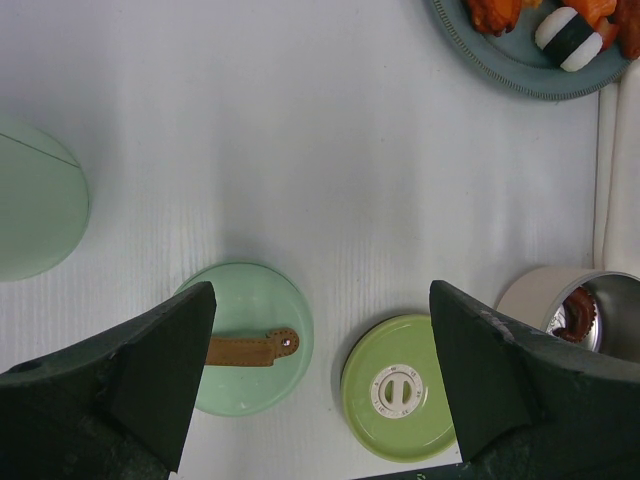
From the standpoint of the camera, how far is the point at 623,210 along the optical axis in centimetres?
33.2

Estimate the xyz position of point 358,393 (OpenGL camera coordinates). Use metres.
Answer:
(0.025, -0.116, -0.293)

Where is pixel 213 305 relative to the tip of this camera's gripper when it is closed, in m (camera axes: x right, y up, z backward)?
(-0.041, -0.006, -0.001)

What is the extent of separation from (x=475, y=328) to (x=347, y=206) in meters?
0.204

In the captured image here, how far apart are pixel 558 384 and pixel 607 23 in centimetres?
36.2

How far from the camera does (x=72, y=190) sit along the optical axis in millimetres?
257

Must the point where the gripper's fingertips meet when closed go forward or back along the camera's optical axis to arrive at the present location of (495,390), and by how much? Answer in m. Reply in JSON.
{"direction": "back", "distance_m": 0.059}

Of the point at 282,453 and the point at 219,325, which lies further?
the point at 282,453

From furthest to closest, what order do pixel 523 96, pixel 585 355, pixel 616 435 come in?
pixel 523 96 → pixel 585 355 → pixel 616 435

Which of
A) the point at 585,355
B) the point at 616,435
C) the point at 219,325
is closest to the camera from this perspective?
the point at 616,435

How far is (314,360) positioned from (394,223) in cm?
12.3

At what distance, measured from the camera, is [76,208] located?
0.845 feet

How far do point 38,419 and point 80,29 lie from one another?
28.6 centimetres

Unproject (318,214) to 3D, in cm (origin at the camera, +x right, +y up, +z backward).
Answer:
(-0.6, 1.9, -29.5)

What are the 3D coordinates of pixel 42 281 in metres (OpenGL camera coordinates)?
(-0.189, -0.028, -0.257)

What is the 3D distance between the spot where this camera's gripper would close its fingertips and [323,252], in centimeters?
14.8

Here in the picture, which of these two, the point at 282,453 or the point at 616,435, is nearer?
the point at 616,435

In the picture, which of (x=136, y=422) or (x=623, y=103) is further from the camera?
(x=623, y=103)

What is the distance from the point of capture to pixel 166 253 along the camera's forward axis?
27.3 centimetres

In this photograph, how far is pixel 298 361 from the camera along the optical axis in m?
0.275

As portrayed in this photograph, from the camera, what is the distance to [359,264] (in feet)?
0.993

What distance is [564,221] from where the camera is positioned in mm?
339

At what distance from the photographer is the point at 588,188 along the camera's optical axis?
1.126ft

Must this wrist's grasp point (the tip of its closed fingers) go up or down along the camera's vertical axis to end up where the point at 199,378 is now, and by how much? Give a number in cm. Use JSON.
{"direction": "down", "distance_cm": 2.8}

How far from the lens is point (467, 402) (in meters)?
0.109

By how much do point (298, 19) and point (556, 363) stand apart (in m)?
0.292

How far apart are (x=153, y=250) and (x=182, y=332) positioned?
17.4 cm
